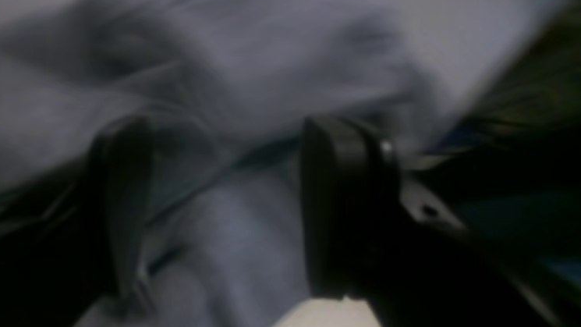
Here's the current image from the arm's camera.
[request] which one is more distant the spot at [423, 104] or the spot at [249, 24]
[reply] The spot at [423, 104].
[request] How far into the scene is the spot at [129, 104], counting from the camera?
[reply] 7.9 inches.
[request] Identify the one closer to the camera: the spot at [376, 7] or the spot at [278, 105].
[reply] The spot at [278, 105].
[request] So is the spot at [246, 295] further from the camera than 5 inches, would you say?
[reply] Yes.
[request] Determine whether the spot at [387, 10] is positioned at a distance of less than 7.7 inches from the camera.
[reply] No.
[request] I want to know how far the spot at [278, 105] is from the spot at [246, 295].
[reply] 4.2 inches.
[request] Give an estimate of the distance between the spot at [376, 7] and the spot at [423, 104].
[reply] 3.4 inches.
